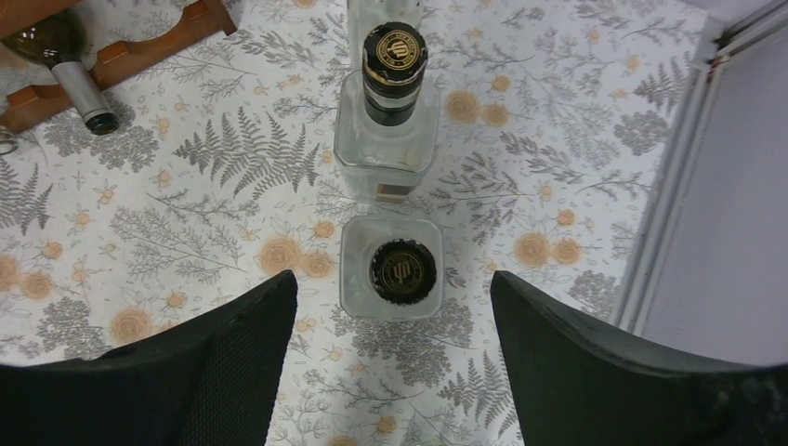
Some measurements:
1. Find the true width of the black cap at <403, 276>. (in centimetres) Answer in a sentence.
The black cap at <403, 276> measures 2.7 cm across.
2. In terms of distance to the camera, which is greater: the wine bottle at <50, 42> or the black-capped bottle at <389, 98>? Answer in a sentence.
Of the wine bottle at <50, 42> and the black-capped bottle at <389, 98>, the one sitting further away is the wine bottle.
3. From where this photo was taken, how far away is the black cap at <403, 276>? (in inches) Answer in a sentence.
Measured from the camera, the black cap at <403, 276> is 6.5 in away.
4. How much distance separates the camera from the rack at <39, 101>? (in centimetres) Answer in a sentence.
The camera sees the rack at <39, 101> at a depth of 39.8 cm.
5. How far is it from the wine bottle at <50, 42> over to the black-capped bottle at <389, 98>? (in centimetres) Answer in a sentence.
In the real scene, the wine bottle at <50, 42> and the black-capped bottle at <389, 98> are separated by 40.4 cm, point to point.
